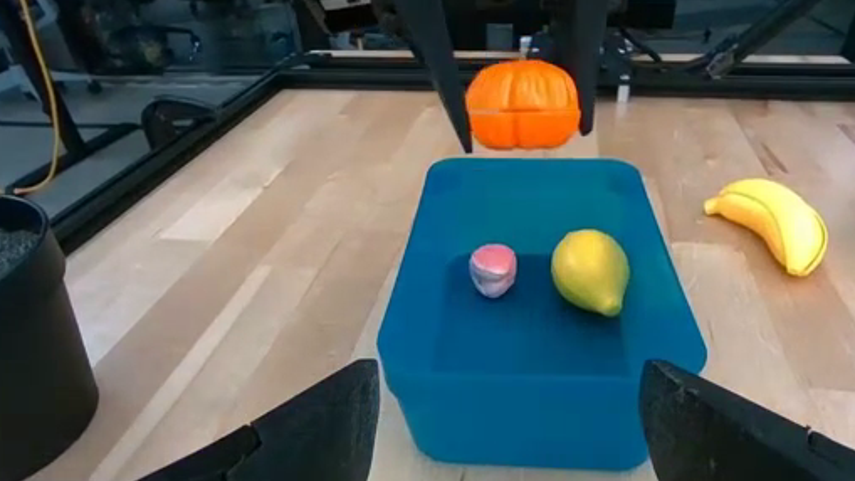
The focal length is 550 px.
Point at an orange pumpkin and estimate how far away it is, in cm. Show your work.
Pixel: (523, 110)
Endpoints: (468, 108), (577, 100)
Size in the image = √((577 - 468)² + (108 - 100)²) = 109 px
Actual size ≈ 4.8 cm
Distance from the camera = focal length · actual size / size in the image = 550 · 4.8 / 109 = 24.2 cm
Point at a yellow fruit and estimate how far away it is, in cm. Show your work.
Pixel: (590, 268)
Endpoints: (551, 260), (627, 280)
Size in the image = √((627 - 551)² + (280 - 260)²) = 79 px
Actual size ≈ 4.4 cm
Distance from the camera = focal length · actual size / size in the image = 550 · 4.4 / 79 = 30.6 cm
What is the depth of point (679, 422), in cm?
8.9
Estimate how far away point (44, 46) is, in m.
3.39
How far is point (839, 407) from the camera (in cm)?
26.2
